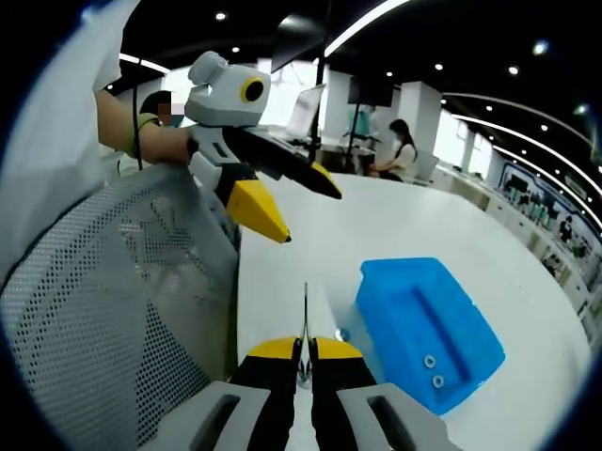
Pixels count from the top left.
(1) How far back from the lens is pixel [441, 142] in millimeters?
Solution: 3710 mm
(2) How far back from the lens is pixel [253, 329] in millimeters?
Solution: 178 mm
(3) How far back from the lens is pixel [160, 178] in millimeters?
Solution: 157 mm
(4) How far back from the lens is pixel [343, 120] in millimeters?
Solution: 3610 mm
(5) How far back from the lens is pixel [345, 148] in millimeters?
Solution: 1899 mm
